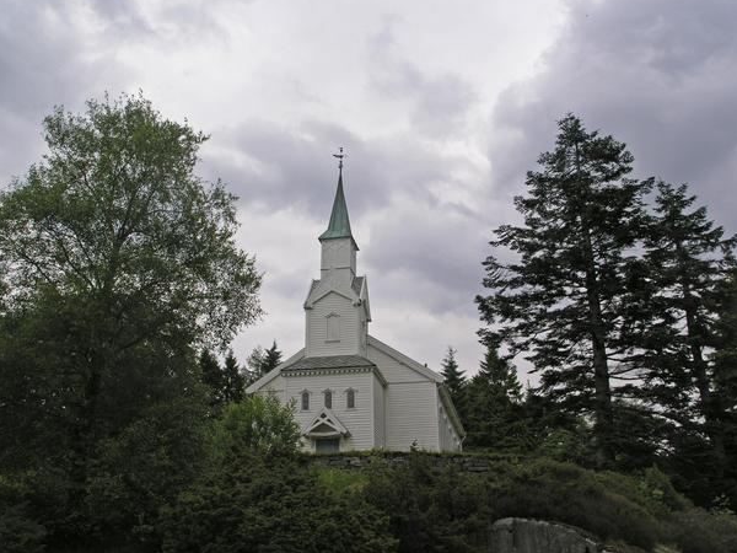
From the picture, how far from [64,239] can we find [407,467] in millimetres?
8524

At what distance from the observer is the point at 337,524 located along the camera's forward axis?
10349 millimetres

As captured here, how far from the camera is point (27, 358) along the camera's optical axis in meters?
11.9

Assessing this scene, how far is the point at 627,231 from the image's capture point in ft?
82.5

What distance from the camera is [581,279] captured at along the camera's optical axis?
82.8 feet

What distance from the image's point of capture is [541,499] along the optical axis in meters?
12.4

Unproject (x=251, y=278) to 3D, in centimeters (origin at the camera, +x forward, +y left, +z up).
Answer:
(1527, 270, -4)

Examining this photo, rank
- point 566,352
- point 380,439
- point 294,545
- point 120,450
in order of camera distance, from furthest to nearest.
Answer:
point 380,439, point 566,352, point 120,450, point 294,545

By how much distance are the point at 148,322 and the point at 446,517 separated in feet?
22.7

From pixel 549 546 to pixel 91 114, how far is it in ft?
42.8

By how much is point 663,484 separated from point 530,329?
29.0 feet

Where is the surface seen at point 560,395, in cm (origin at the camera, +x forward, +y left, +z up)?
(2428, -704, -435)

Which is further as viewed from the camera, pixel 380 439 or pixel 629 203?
pixel 380 439

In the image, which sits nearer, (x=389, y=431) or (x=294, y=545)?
(x=294, y=545)

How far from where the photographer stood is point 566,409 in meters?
24.1

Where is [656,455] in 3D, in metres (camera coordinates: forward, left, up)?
(23.54, -10.24, -6.35)

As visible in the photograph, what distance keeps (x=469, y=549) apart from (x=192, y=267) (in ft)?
26.7

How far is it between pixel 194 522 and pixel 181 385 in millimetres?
3896

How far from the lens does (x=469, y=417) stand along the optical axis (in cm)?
5343

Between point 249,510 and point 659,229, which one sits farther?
point 659,229

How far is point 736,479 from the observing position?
2522 cm

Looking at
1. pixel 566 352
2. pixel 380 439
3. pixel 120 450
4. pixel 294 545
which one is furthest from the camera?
pixel 380 439

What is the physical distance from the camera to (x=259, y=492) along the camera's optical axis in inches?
429
